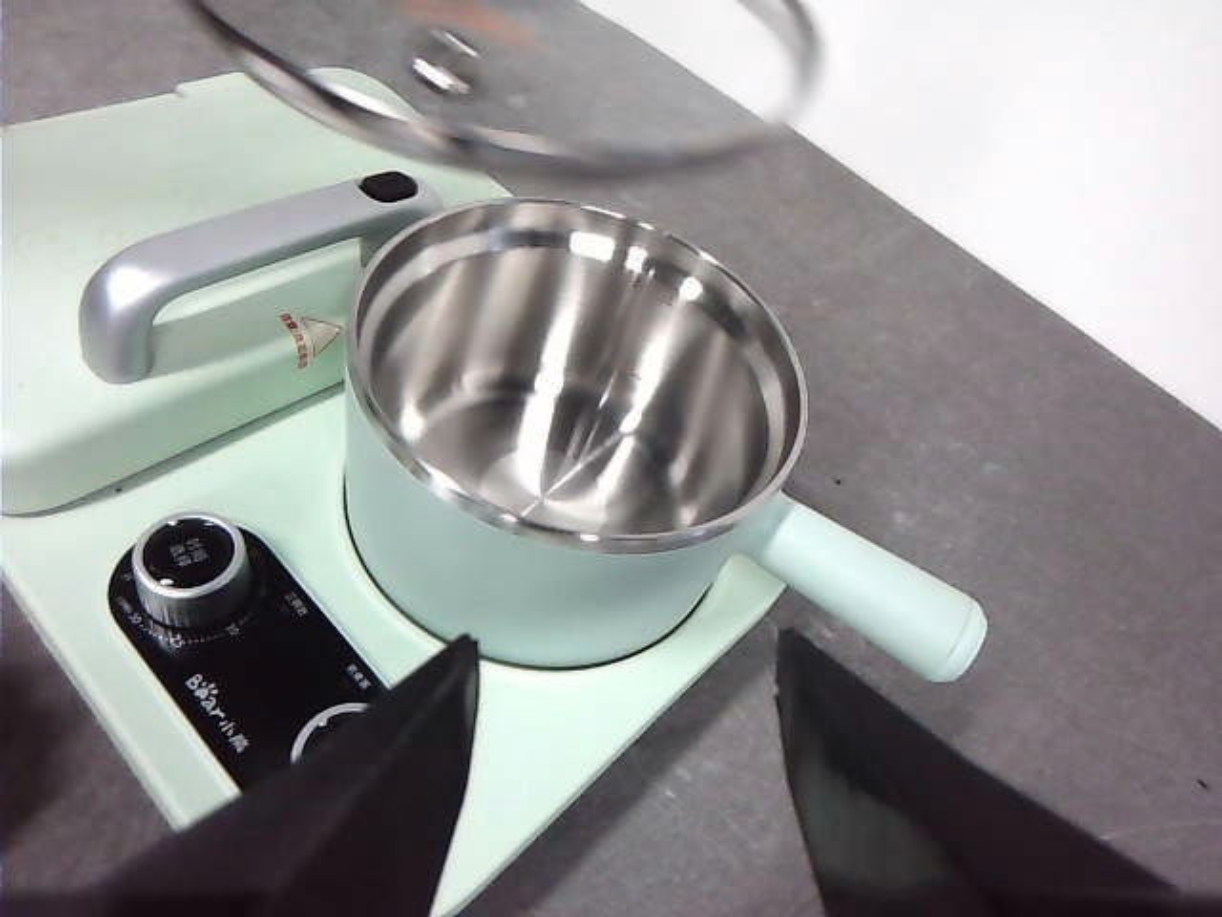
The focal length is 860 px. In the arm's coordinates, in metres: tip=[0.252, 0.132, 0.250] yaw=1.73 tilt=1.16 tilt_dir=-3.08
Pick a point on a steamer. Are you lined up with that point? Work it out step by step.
Steamer: at (575, 430)
Spot straight below the gripper: below the picture
Error right in the picture ≈ 0.011 m
Error up in the picture ≈ 0.196 m
Picture right, in the arm's axes = (cos(yaw), sin(yaw)) = (cos(1.73), sin(1.73)) = (-0.159, 0.987)
Picture up, in the arm's axes = (-sin(yaw), cos(yaw)) = (-0.987, -0.159)
Move = error right × picture right + error up × picture up = 0.011 × (-0.159, 0.987) + 0.196 × (-0.987, -0.159) = (-0.195, -0.020) m
New position = tip + move = (0.252, 0.132) + (-0.195, -0.020) = (0.057, 0.112) m
Length of the move = √((-0.195)² + (-0.020)²) = 0.196 m
Lined up (within 0.02 m)? 0.196 ≥ 0.02, so no
